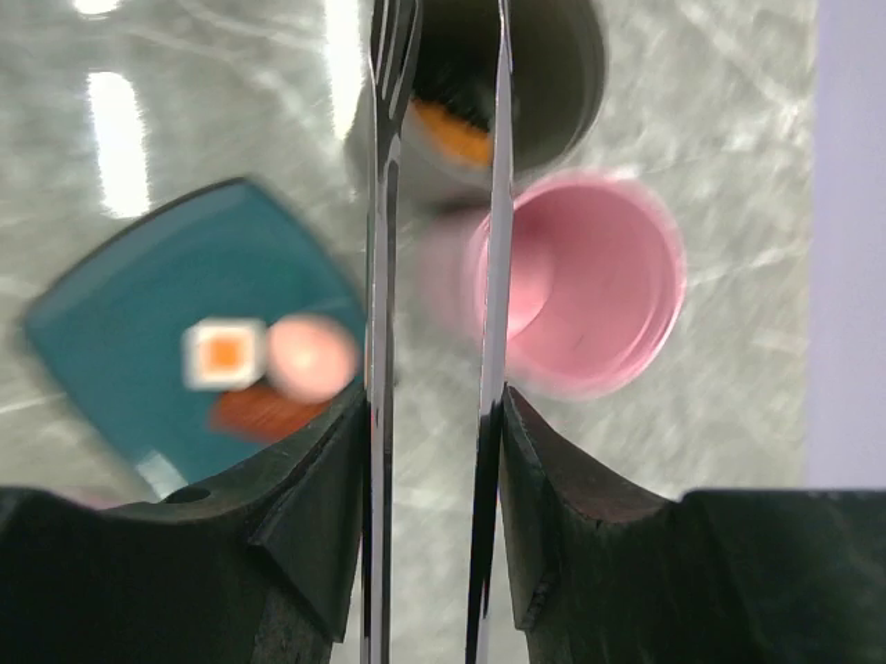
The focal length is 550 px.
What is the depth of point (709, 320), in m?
0.460
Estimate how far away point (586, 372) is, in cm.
28.9
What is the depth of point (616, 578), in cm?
4.8
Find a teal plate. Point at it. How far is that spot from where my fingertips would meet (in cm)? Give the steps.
Where the fingertips would meet: pixel (433, 396), depth ≈ 14.9 cm
Teal plate: pixel (223, 252), depth ≈ 34.3 cm
Ahead = object depth − fingertip depth = 34.3 − 14.9 = 19.4 cm
Right of the fingertips ≈ -14.0 cm
Down from the fingertips ≈ -6.7 cm
Distance = √(ahead² + right² + down²) = √(19.4² + (-14.0)² + (-6.7)²) = 24.8 cm
